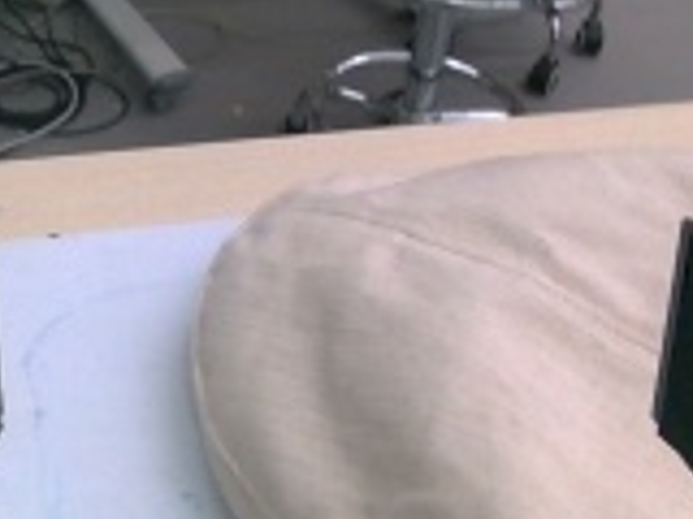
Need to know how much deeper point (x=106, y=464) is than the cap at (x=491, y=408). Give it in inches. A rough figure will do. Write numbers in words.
two inches
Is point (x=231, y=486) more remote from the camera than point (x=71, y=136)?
no
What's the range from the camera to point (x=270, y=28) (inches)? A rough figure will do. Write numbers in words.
seventy-three inches
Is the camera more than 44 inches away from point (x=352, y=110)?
yes
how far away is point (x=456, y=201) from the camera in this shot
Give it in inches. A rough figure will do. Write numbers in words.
eleven inches
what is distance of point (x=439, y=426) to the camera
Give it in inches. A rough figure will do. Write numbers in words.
eight inches
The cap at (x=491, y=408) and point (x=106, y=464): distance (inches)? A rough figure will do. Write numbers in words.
four inches
